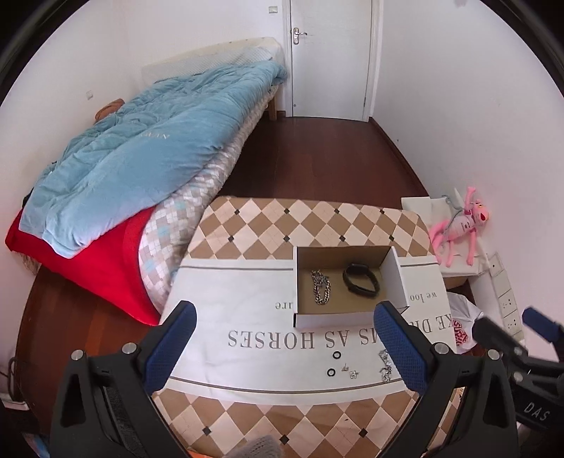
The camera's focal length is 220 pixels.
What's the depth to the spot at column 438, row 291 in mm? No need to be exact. approx. 362 millimeters
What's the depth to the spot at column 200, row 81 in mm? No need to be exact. approx. 1348 millimeters
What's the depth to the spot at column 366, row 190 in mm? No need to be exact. approx. 1287 millimeters
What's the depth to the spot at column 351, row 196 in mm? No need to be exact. approx. 1245 millimeters
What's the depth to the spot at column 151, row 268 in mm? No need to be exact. approx. 415 millimeters
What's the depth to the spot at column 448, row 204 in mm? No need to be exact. approx. 829 millimeters
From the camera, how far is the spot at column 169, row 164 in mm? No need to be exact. approx. 471 millimeters
